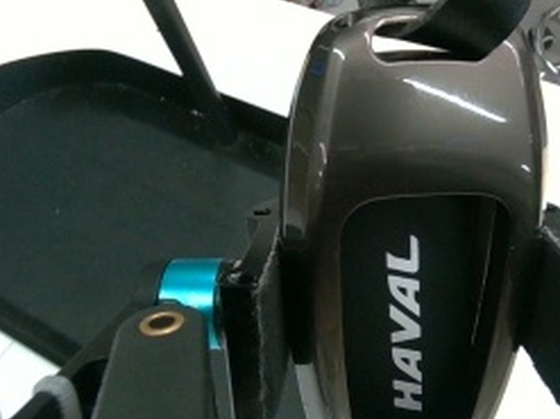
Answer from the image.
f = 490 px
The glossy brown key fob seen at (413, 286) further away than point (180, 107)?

no

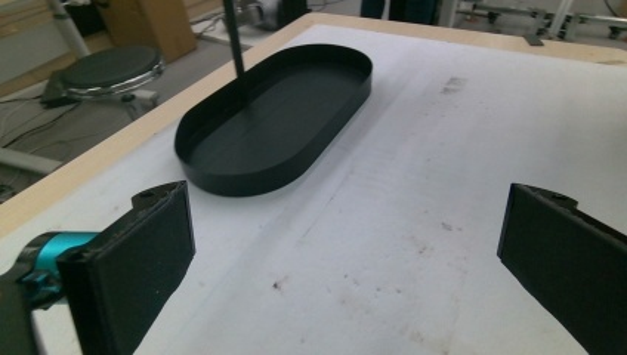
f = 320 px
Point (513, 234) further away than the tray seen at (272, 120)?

no

